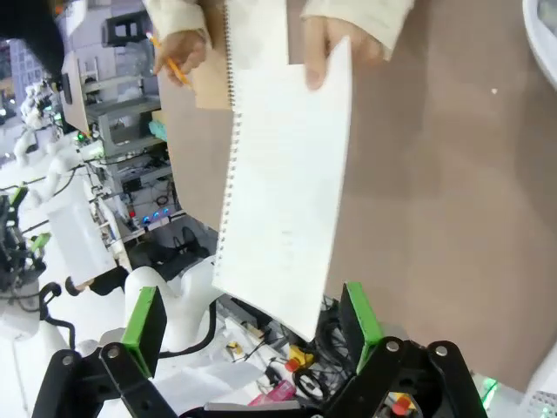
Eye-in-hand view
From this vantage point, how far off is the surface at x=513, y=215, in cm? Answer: ~27.5cm
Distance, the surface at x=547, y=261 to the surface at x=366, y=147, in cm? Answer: ~26.6cm
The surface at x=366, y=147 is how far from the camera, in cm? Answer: ~38.8cm
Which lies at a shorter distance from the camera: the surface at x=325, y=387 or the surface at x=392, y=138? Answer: the surface at x=392, y=138
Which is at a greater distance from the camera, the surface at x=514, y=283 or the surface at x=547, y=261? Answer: the surface at x=514, y=283
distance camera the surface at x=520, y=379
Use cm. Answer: ~31.1cm
